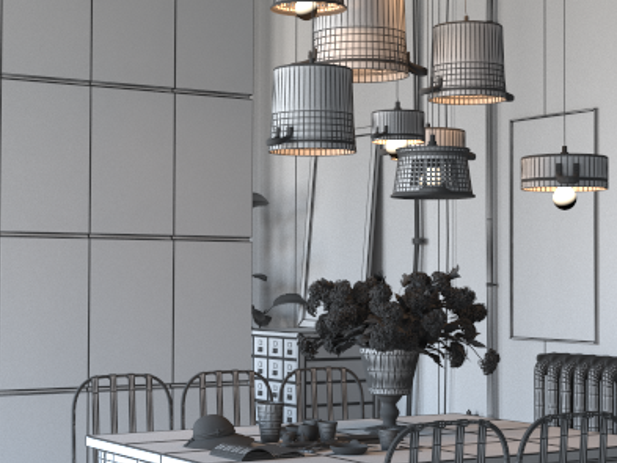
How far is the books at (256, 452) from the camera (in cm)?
465.6
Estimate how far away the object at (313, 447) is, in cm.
492.8
